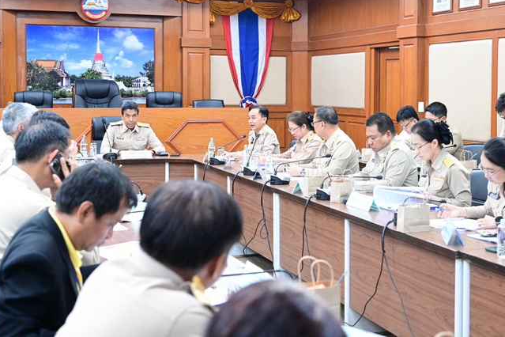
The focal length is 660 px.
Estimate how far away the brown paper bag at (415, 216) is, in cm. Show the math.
Endpoints: (396, 218), (430, 218)
Actual size ≈ 15.4 cm
Apparent size = 430 − 396 = 34 px
Distance from the camera = focal length × actual size ÷ apparent size = 660 × 15.4 ÷ 34 = 298.9 cm
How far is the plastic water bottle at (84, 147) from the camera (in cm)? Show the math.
Endpoints: (83, 135), (83, 157)
Actual size ≈ 20.6 cm
Apparent size = 157 − 135 = 22 px
Distance from the camera = focal length × actual size ÷ apparent size = 660 × 20.6 ÷ 22 = 618.0 cm
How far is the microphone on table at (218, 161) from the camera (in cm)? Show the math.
Endpoints: (243, 134), (213, 164)
Actual size ≈ 37.5 cm
Apparent size = √((243 − 213)² + (164 − 134)²) = 42 px
Distance from the camera = focal length × actual size ÷ apparent size = 660 × 37.5 ÷ 42 = 589.3 cm
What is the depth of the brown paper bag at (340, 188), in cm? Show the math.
Endpoints: (341, 176), (341, 202)
Actual size ≈ 15.1 cm
Apparent size = 202 − 176 = 26 px
Distance from the camera = focal length × actual size ÷ apparent size = 660 × 15.1 ÷ 26 = 383.3 cm
